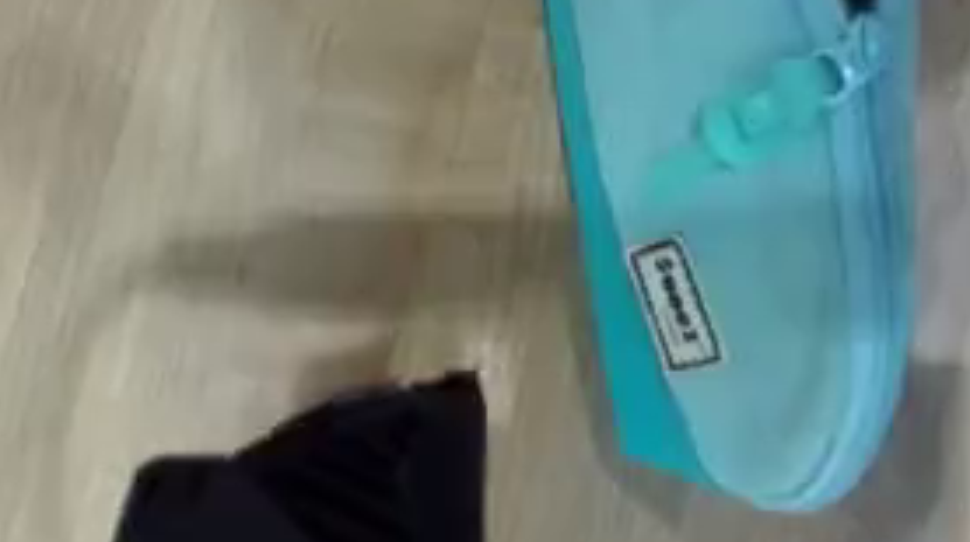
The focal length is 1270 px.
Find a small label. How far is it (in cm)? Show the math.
Position in the image: (684, 330)
Endpoints: (651, 243), (696, 364)
Size in the image = √((696 - 651)² + (364 - 243)²) = 129 px
Physical size ≈ 3.2 cm
Distance = focal length × physical size / size in the image = 1270 × 3.2 / 129 = 31.5 cm
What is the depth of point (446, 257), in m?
0.361
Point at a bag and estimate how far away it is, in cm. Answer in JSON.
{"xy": [730, 15], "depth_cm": 27.9}
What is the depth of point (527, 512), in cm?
35.9
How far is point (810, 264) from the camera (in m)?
0.277
